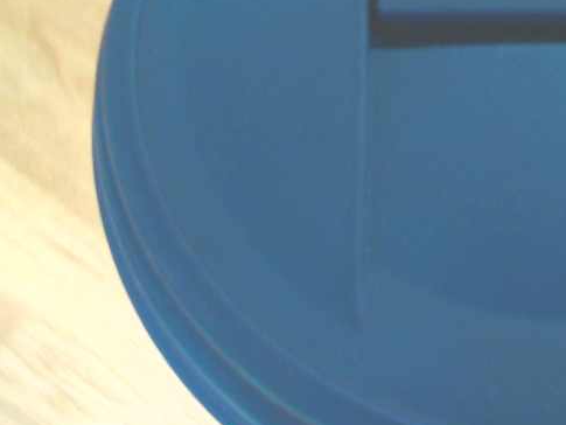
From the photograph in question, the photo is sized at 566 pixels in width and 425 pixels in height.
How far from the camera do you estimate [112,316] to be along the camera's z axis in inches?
16.75

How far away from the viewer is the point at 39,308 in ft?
1.36

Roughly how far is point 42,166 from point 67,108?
36 mm

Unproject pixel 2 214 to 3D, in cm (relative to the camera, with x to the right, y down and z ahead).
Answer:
(-15.7, 0.1, 40.9)

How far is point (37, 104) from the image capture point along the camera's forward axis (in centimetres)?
40.9

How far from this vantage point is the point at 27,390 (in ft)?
1.37

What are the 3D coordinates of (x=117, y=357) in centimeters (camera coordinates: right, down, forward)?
(-9.7, 8.6, 42.8)

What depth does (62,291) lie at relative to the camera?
41.8cm

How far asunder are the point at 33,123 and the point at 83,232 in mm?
68

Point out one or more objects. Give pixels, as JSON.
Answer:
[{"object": "dark blue lid", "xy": [410, 211]}]

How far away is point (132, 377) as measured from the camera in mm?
431

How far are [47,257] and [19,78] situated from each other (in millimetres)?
102

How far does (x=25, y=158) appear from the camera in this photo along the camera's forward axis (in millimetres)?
409

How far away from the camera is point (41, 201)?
1.353ft

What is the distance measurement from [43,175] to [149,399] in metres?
0.15
